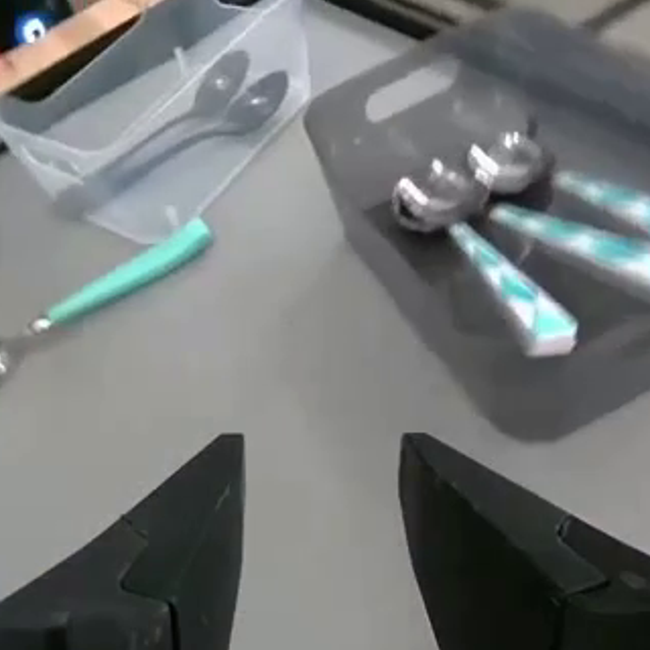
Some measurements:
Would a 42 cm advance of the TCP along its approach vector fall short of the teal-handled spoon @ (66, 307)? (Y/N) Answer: N
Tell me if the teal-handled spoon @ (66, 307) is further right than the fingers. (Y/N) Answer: N
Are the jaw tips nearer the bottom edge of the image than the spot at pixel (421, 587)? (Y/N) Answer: N
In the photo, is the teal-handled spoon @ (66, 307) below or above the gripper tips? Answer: above
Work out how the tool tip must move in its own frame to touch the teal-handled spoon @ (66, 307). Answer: 13.6 cm left / 5.7 cm down / 28.3 cm forward
